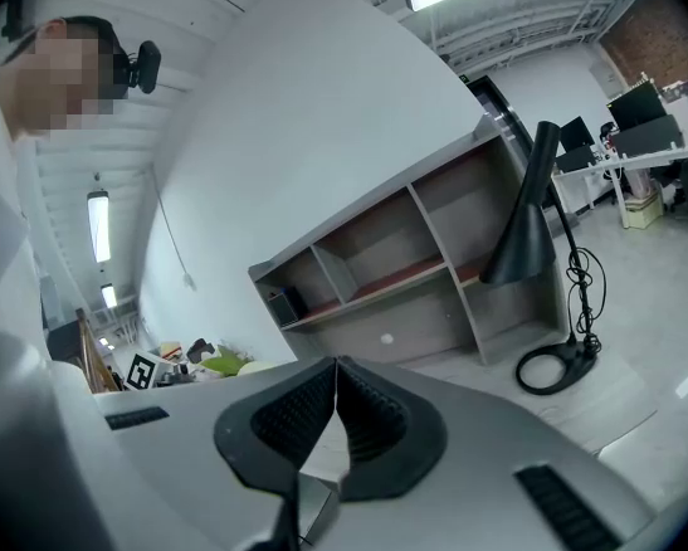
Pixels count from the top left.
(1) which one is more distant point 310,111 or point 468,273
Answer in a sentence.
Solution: Of point 310,111 and point 468,273, the one farther from the camera is point 310,111.
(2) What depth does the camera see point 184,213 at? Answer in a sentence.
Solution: Point 184,213 sits 1.087 meters from the camera.
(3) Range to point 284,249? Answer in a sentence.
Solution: From where the picture was taken, point 284,249 is about 0.773 meters away.
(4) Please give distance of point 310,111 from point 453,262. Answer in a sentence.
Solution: Point 310,111 and point 453,262 are 0.736 meters apart.
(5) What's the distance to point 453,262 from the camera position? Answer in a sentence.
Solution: The camera sees point 453,262 at a depth of 0.534 meters.
